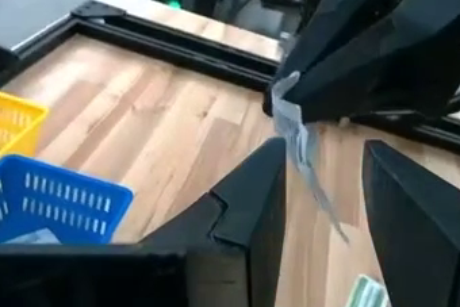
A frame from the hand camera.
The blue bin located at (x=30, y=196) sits 0.358 metres from the gripper's fingertips.
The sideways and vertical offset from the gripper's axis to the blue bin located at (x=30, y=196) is 0.232 metres to the left and 0.159 metres down.
